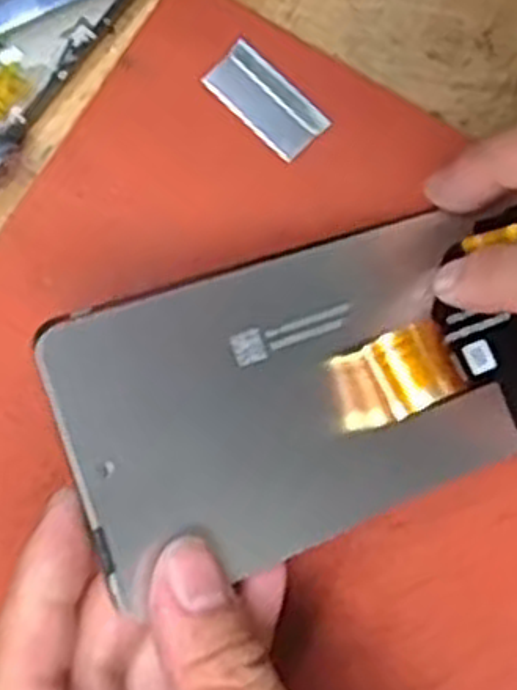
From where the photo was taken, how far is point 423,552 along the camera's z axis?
31.2 centimetres

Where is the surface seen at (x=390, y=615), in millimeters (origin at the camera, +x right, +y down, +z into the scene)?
(37, 76, 308)

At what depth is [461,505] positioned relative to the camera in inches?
12.40

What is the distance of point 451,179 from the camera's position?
29.3cm

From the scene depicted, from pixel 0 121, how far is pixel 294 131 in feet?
0.300

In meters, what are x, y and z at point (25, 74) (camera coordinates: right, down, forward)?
(-0.073, -0.085, 0.317)

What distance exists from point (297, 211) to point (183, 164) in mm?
39

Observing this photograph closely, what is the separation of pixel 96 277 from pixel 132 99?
0.057 meters

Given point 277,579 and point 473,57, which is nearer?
point 277,579

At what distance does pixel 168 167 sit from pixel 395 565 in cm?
13.6

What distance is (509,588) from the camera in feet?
1.034

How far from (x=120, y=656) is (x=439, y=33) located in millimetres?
214

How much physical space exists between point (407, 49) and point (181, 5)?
74 millimetres

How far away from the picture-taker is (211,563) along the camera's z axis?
0.811 ft

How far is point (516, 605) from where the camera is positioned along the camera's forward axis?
0.316m

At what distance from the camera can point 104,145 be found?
0.317 m

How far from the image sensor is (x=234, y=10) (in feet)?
1.076

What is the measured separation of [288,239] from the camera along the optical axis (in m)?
0.319

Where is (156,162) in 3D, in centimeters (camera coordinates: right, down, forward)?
(-3.2, -5.7, 31.9)
